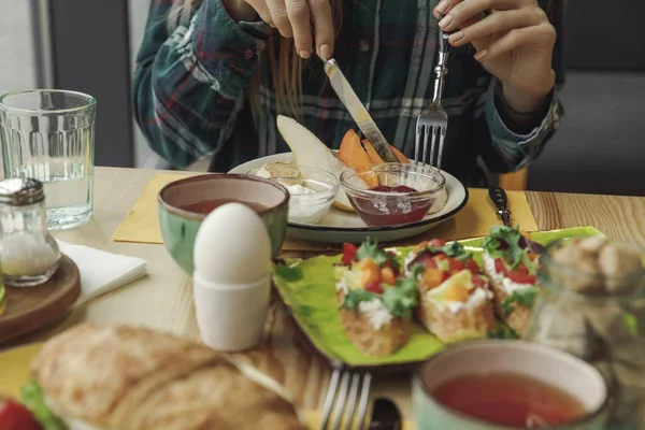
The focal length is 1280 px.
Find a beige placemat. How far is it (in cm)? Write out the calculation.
Pixel: (448, 231)
Opposite edges: (126, 218), (532, 218)
Span in the image = 532 - 126 = 406 px
Real span ≈ 38.9 cm
Distance = focal length · real span / span in the image = 1280 · 38.9 / 406 = 122.6 cm
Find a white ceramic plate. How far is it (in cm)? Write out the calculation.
Pixel: (354, 224)
Opposite edges: (229, 172), (450, 217)
Span in the image = √((450 - 229)² + (217 - 172)²) = 226 px
Real span ≈ 20.2 cm
Distance = focal length · real span / span in the image = 1280 · 20.2 / 226 = 114.4 cm
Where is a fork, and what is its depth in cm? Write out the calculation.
Pixel: (434, 113)
Opposite edges: (427, 163), (446, 32)
Span in the image = √((446 - 427)² + (163 - 32)²) = 132 px
Real span ≈ 13.8 cm
Distance = focal length · real span / span in the image = 1280 · 13.8 / 132 = 133.8 cm
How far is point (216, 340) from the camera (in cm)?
96.7
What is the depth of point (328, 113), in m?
1.494
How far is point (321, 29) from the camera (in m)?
1.257
